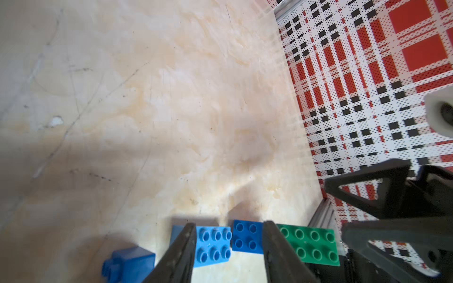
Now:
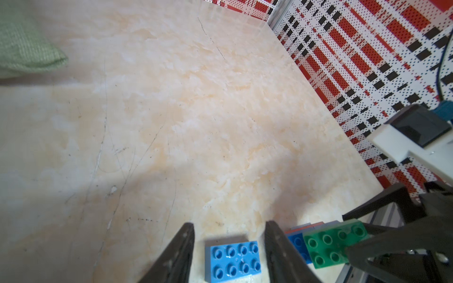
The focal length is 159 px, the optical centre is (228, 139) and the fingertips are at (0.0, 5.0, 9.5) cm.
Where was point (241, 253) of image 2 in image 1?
[215, 238]
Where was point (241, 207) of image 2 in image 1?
[218, 188]
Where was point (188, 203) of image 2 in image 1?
[163, 170]
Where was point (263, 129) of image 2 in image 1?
[252, 115]
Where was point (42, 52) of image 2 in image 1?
out of view
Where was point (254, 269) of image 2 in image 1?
[224, 257]
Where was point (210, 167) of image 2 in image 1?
[194, 135]
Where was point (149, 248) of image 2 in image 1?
[100, 216]
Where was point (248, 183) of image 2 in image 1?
[229, 165]
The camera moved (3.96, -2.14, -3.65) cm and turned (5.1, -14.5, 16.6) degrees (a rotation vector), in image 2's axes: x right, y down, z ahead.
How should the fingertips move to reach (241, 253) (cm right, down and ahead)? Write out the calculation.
In image 1: (215, 238)
Lens distortion: small
Corrected for the turn = (215, 238) rotated by (-5.1, 14.5, -16.6) degrees = (290, 256)
Disparity in x = 290 − 241 = 49 px
Pixels from centre = 290 − 228 = 62 px
Depth = (focal length × move right − pixels from centre × move ahead) / disparity = (159 × 3.96 − 62 × (-3.65)) / 49 = (629.64 − (-226.3)) / 49 = 855.94 / 49 = 17.5 cm
Right of the camera ≈ 1.4 cm
Down from the camera ≈ 11.7 cm
From the fingertips = (right, down, depth) − fingertips = (1.4, 11.7, 17.5) − (0.0, 5.0, 9.5) = (1.4, 6.7, 8.0) cm
If I closed now, would that point be between the fingertips? no
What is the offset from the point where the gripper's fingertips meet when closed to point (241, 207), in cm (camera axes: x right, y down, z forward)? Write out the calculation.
In image 1: (218, 188)
Lens distortion: small
Corrected for the turn = (218, 188) rotated by (-5.1, 14.5, -16.6) degrees = (276, 200)
Disparity in x = 276 − 241 = 35 px
Pixels from centre = 276 − 228 = 48 px
Depth = (focal length × move right − pixels from centre × move ahead) / disparity = (159 × 3.96 − 48 × (-3.65)) / 35 = (629.64 − (-175.2)) / 35 = 804.84 / 35 = 23.0 cm
Right of the camera ≈ 1.8 cm
Down from the camera ≈ 9.2 cm
From the fingertips = (right, down, depth) − fingertips = (1.8, 9.2, 23.0) − (0.0, 5.0, 9.5) = (1.8, 4.2, 13.5) cm
If I closed now, would that point be between the fingertips? no
